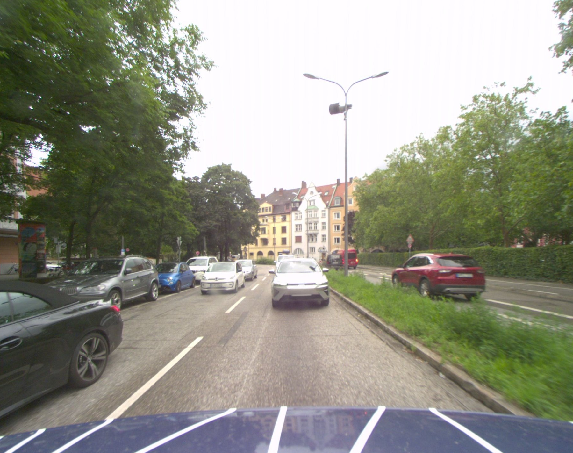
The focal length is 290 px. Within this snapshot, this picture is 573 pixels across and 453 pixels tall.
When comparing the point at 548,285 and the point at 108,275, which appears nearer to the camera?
the point at 108,275

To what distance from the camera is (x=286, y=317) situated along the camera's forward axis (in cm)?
795

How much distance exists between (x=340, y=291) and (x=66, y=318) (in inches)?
396

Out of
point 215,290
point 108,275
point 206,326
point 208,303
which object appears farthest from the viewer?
point 215,290

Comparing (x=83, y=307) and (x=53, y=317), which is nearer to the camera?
(x=53, y=317)

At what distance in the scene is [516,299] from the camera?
11125mm

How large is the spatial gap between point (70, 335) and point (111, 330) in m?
0.75

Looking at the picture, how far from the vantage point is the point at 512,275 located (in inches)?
677

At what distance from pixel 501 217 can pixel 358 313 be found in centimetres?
2211

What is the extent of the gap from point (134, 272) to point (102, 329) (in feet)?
21.7

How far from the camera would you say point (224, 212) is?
4279 centimetres

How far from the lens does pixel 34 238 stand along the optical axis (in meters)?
18.6

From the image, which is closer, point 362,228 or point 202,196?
point 202,196

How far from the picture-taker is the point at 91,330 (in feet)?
11.8

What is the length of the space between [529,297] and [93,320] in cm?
1498

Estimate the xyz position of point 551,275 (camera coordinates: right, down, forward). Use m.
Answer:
(13.61, 2.56, 14.84)

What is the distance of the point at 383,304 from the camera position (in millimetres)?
7899

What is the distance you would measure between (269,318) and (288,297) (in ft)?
2.57

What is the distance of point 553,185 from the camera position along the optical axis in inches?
519

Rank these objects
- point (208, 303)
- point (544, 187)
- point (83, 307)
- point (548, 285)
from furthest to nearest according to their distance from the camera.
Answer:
point (544, 187) > point (548, 285) > point (208, 303) > point (83, 307)

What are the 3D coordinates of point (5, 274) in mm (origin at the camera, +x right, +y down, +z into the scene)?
(-26237, 4518, 26507)

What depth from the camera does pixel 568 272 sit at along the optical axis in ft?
45.0

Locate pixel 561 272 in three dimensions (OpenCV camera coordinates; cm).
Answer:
(1336, 225, 1403)
